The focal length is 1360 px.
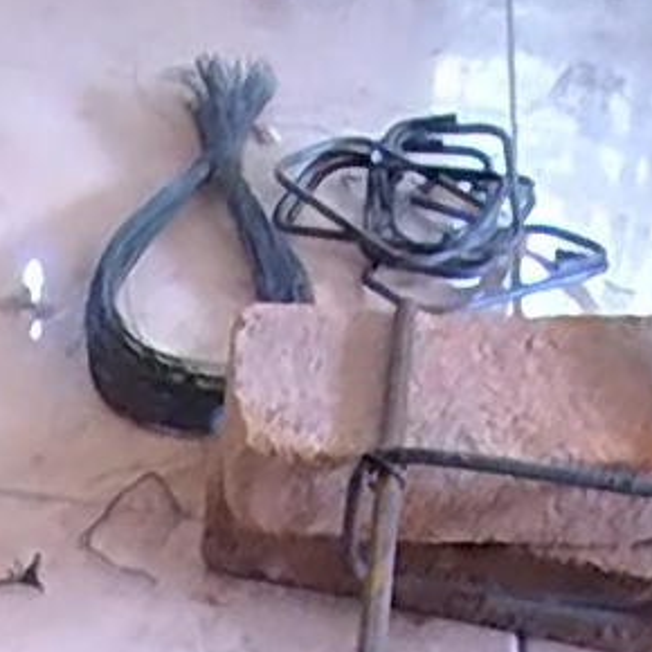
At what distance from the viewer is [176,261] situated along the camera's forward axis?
80.3cm

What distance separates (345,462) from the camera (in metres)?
0.501

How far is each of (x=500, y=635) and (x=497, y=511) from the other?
7.1 centimetres

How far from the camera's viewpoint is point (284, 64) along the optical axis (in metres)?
1.031

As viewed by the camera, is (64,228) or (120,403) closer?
(120,403)

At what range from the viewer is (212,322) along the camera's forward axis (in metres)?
0.734

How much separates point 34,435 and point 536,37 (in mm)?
659

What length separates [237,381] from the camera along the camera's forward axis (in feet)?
1.735

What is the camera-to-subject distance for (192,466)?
634mm

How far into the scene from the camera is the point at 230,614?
1.841ft

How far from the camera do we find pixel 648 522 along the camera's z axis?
21.07 inches

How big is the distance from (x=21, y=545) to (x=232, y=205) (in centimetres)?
30.3

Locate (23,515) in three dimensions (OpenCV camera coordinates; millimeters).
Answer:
(-133, 84, 598)

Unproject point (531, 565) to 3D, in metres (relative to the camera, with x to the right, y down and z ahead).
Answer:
(0.082, 0.096, 0.541)

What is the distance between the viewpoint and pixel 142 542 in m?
0.587

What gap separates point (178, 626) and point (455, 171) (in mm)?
377

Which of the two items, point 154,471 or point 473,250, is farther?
point 473,250

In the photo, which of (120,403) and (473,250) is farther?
(473,250)

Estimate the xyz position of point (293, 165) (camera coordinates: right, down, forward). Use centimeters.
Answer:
(-2.0, -9.8, 83.3)

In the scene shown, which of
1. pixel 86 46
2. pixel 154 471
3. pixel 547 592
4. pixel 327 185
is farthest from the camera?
pixel 86 46

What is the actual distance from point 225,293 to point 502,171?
192 millimetres

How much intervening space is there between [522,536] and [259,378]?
0.401 feet

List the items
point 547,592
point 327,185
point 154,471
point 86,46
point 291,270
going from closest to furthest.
point 547,592 < point 154,471 < point 291,270 < point 327,185 < point 86,46
